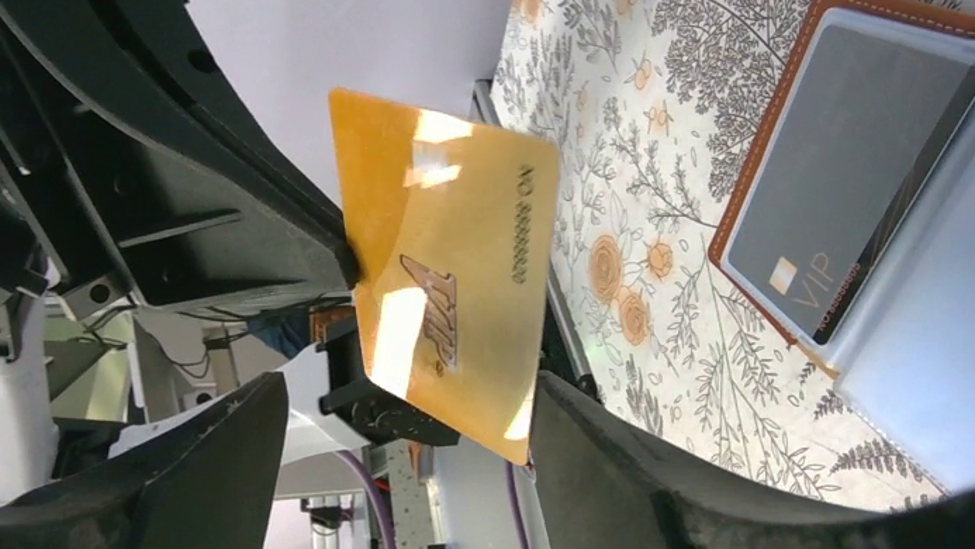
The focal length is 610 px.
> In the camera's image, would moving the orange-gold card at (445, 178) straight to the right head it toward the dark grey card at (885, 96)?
yes
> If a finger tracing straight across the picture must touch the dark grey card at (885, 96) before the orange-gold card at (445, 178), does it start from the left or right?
right
